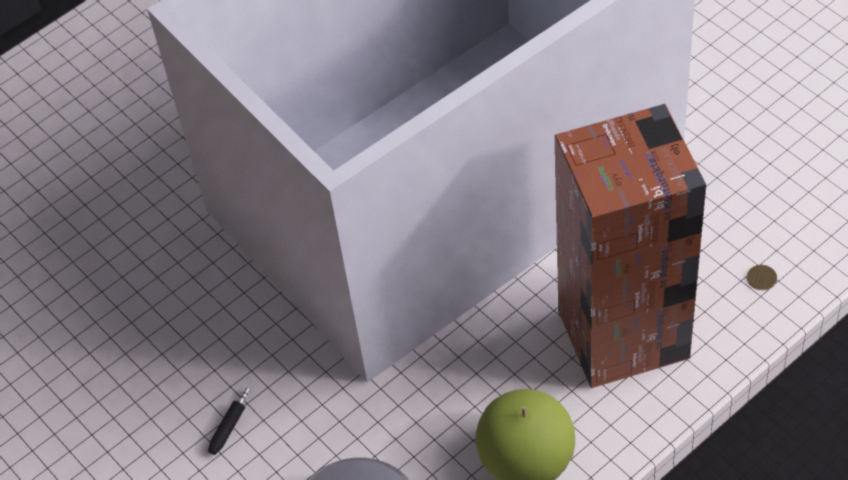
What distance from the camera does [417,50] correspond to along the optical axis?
133.1 centimetres

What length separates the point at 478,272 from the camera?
120.9cm

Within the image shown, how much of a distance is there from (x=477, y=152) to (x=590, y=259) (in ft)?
0.344

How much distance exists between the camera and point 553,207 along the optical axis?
1.220 m

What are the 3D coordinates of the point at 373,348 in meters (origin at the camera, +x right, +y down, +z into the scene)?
(-0.034, 0.074, 1.181)

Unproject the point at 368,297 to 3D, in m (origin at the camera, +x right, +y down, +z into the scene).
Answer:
(-0.036, 0.038, 1.134)

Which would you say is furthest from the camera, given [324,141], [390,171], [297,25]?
[324,141]

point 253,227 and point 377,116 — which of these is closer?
point 253,227

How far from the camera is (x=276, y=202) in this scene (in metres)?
1.135

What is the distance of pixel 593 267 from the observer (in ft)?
3.514

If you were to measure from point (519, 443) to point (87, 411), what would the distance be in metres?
0.314

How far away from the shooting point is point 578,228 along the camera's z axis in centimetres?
107.5

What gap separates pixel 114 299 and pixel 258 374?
129 mm

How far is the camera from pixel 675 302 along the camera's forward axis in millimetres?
1132

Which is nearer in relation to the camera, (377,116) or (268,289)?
(268,289)

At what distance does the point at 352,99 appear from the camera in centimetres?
131.6

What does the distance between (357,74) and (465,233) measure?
0.650 ft
